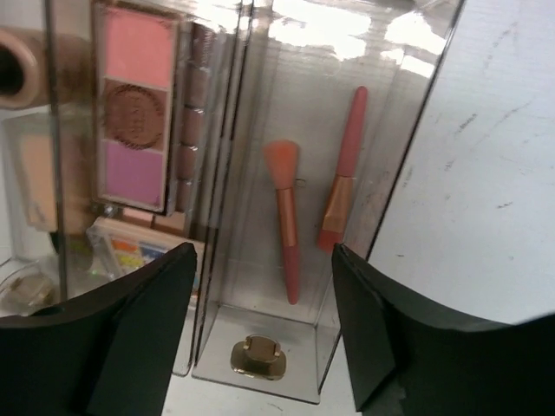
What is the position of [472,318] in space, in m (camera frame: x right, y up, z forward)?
(0.042, -0.023, 0.073)

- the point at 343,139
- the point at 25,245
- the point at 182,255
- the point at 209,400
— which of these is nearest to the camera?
the point at 182,255

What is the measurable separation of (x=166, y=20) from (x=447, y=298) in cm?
24.5

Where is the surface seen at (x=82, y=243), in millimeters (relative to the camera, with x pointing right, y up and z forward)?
(-116, -18, 201)

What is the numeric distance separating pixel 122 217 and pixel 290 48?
0.138m

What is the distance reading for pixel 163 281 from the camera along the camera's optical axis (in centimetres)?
10.8

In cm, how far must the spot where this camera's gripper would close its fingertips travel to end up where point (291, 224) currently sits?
7.0

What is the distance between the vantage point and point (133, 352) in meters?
0.087

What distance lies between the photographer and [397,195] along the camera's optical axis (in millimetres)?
216

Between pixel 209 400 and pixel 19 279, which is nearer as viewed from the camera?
pixel 19 279

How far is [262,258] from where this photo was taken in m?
0.241

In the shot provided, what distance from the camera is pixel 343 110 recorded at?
197mm

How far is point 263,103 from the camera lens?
0.198 metres

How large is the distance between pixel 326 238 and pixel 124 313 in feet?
0.535

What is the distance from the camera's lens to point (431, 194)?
8.41 inches

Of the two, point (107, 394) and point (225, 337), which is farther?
point (225, 337)

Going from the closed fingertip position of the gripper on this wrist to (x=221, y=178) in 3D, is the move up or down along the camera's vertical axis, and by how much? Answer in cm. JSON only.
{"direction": "up", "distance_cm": 3.2}

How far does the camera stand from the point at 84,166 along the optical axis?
186mm

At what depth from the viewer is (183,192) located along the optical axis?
20.1 cm

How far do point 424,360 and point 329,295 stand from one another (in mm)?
190

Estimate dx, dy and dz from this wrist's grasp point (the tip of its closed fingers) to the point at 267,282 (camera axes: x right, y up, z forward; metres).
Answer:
(-0.001, -0.034, 0.099)

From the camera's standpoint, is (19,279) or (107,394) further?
(19,279)

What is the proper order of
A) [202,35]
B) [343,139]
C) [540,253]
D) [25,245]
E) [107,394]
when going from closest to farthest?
[107,394] < [202,35] < [343,139] < [540,253] < [25,245]

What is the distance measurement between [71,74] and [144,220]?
85 millimetres

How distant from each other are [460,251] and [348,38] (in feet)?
0.506

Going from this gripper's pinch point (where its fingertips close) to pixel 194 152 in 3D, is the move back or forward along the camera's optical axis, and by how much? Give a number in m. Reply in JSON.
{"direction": "forward", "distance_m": 0.041}

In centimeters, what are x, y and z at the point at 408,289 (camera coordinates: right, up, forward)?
(3.7, -2.1, 9.5)
